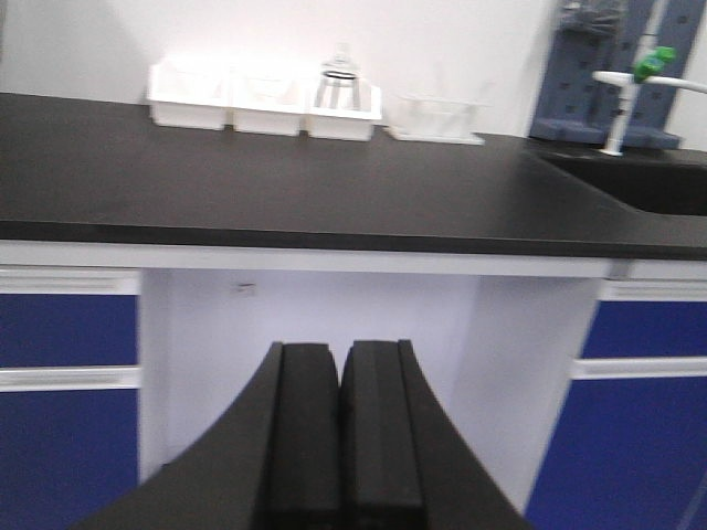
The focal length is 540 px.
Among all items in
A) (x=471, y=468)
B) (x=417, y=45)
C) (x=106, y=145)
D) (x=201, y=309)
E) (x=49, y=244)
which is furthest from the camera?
(x=417, y=45)

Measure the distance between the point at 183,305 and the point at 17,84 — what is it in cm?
63.3

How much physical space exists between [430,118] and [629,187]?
1.758 feet

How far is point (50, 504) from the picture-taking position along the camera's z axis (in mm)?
802

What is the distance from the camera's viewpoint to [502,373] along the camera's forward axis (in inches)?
43.76

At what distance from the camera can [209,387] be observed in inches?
47.18

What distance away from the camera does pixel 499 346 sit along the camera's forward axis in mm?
1127

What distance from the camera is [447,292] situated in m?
1.229

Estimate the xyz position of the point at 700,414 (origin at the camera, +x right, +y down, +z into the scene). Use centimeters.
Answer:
(65.4, 31.4, 99.1)

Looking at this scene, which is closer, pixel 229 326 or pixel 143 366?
pixel 143 366

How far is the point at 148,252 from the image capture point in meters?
0.664

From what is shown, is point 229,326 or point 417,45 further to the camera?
point 417,45

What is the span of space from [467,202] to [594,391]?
38.1 centimetres

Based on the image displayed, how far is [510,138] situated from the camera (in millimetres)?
1418

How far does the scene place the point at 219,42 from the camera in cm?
126.0

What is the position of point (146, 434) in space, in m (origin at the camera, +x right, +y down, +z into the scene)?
(-0.278, 0.281, 0.799)

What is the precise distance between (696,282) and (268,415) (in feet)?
3.144

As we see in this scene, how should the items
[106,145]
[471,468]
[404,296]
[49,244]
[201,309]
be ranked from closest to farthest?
[471,468] → [49,244] → [106,145] → [201,309] → [404,296]

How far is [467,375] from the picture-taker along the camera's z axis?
1.262 metres

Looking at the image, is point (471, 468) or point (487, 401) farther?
point (487, 401)

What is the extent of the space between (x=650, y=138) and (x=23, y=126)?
57.92 inches

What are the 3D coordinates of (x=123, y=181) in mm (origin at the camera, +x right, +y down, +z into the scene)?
(-302, -83, 773)

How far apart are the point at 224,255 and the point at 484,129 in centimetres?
100.1
